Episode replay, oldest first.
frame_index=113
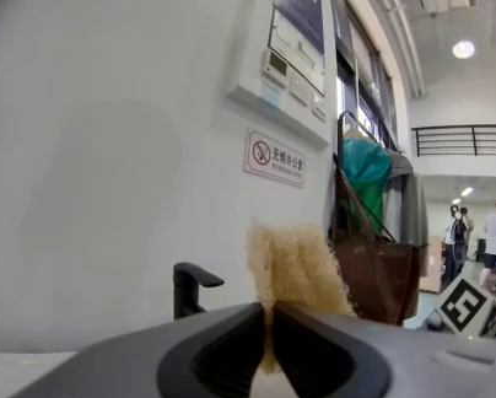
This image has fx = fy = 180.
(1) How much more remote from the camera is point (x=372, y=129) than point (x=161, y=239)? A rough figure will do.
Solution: 73 inches
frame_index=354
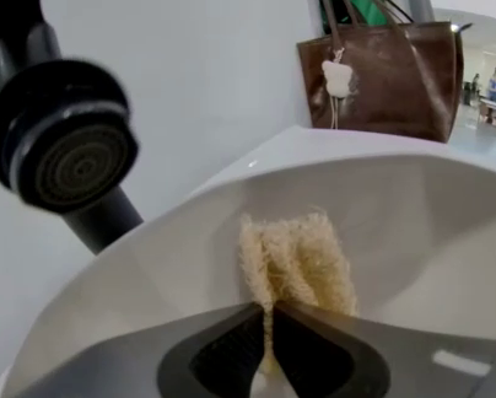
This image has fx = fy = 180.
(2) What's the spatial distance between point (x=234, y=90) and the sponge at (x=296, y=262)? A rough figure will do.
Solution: 11 inches
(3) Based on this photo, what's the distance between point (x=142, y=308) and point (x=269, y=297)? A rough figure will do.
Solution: 3 inches
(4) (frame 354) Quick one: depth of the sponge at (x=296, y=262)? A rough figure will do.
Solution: 4 inches
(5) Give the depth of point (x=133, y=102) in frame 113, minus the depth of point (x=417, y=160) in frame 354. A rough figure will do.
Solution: 9 inches
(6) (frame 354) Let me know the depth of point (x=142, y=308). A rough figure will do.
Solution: 3 inches
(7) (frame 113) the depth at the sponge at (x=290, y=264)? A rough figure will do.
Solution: 4 inches
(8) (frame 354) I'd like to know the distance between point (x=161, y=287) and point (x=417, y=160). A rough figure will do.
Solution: 6 inches
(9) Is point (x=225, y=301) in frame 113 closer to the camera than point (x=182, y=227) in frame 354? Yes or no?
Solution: no
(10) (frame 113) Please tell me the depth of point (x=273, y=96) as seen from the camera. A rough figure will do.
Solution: 18 inches
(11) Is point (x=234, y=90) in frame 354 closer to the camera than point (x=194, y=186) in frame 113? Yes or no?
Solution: yes
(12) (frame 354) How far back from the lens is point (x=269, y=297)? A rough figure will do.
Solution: 4 inches
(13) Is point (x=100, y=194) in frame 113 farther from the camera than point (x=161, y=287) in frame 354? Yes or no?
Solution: yes
